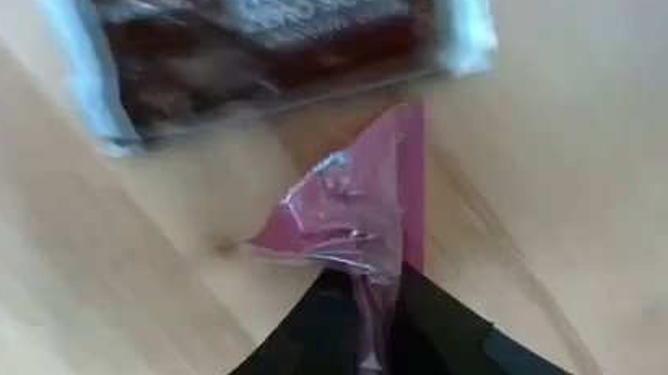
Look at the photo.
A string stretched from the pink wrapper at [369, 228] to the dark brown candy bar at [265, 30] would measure 4 cm.
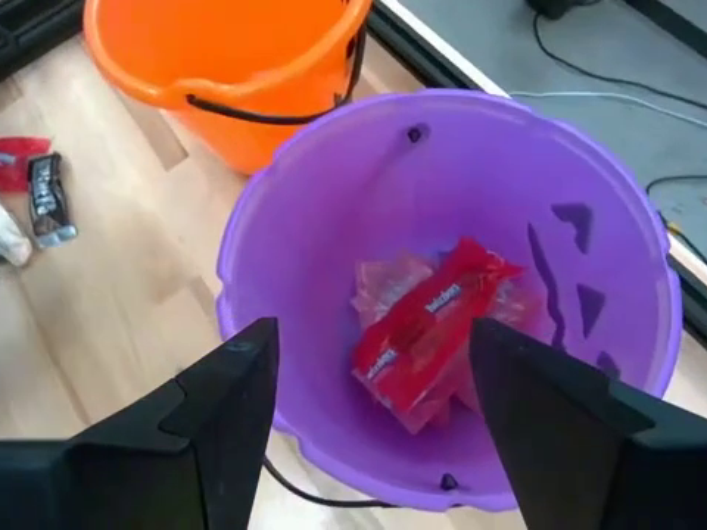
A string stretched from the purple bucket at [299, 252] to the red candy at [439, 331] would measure 10 cm.
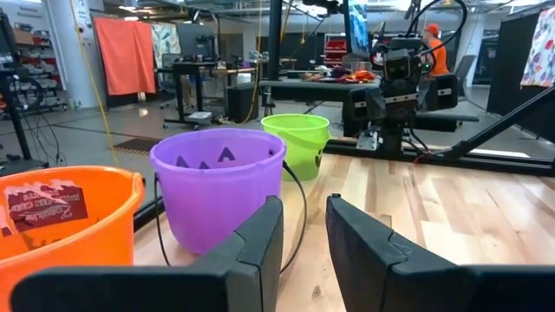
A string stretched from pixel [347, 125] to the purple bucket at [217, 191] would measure 85 cm.
